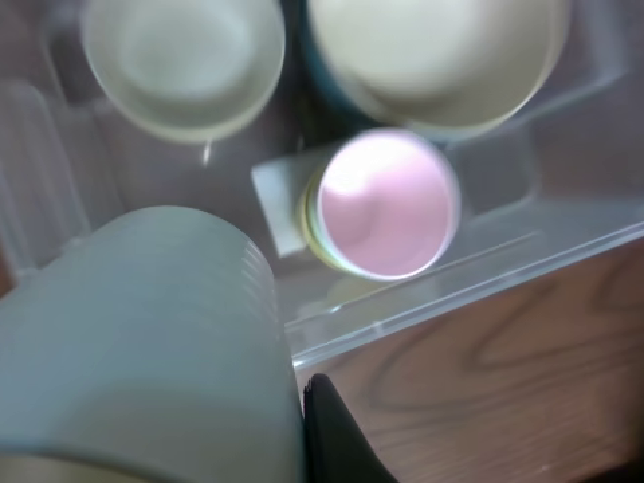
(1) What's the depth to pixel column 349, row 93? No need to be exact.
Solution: 10 in
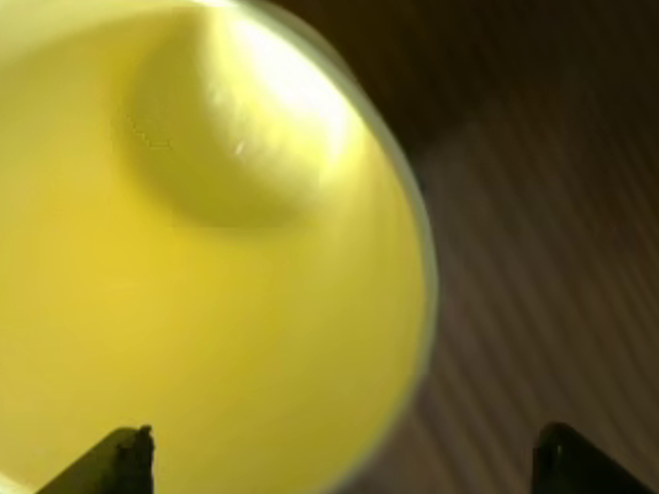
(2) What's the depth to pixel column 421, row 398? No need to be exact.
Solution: 8 in
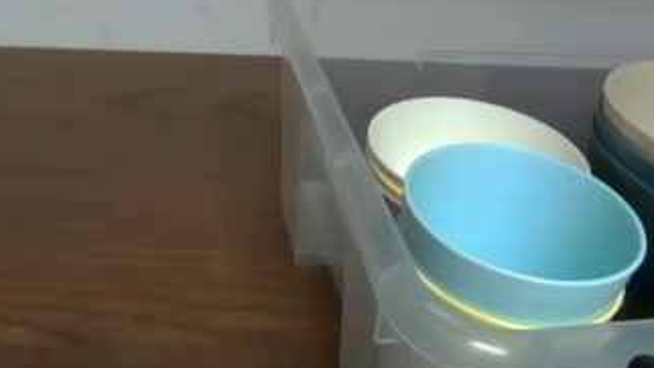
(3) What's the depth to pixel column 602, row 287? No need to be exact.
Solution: 8 in
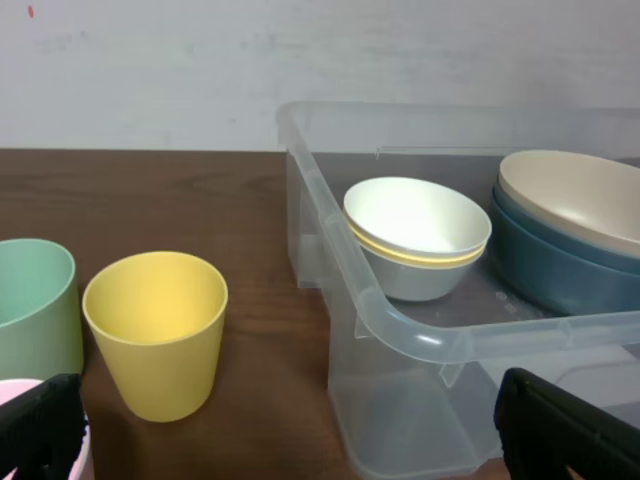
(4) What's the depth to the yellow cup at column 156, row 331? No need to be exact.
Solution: 11 in
